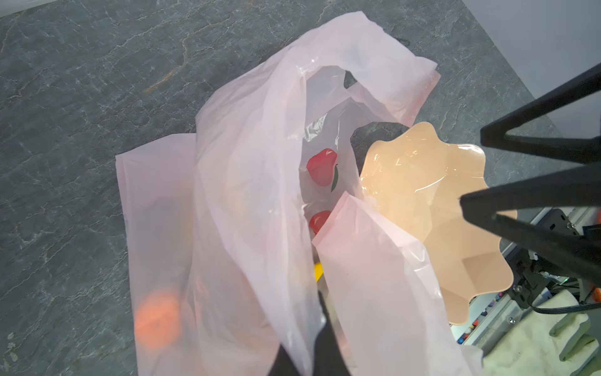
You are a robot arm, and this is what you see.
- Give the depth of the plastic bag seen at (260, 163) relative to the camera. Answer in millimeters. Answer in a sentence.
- Looking through the camera, the plastic bag seen at (260, 163) is about 80 millimeters away.
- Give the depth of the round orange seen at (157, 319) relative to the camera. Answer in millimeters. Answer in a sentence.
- Looking through the camera, the round orange seen at (157, 319) is about 264 millimeters away.
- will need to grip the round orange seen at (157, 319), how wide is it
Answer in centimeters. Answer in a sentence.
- The real width of the round orange seen at (157, 319) is roughly 5.4 centimeters.
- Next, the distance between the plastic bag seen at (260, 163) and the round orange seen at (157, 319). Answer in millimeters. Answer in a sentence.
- The distance separating the plastic bag seen at (260, 163) and the round orange seen at (157, 319) is roughly 298 millimeters.
